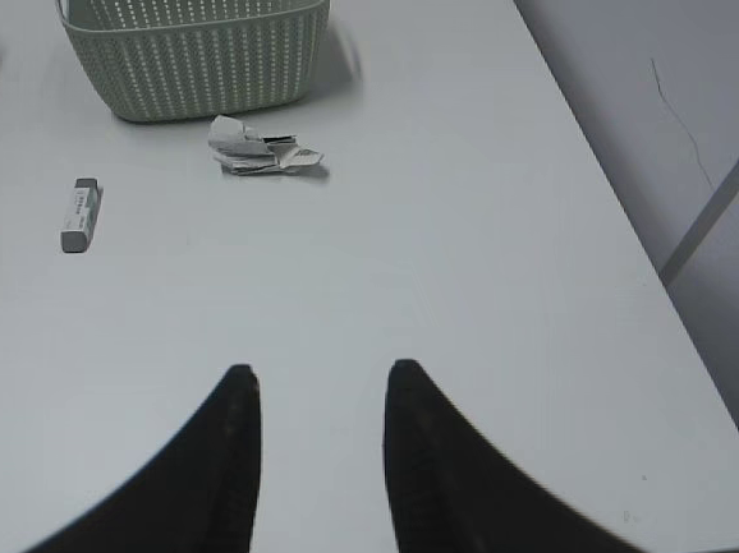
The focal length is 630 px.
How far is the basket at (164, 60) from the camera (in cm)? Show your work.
Actual size ≈ 18.0 cm
Edges: (79, 60), (315, 60)
Apparent size = 315 − 79 = 236 px
Distance = focal length × actual size ÷ apparent size = 630 × 18.0 ÷ 236 = 48.1 cm
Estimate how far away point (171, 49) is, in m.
0.467
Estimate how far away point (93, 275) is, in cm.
43.0
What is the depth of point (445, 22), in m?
0.626
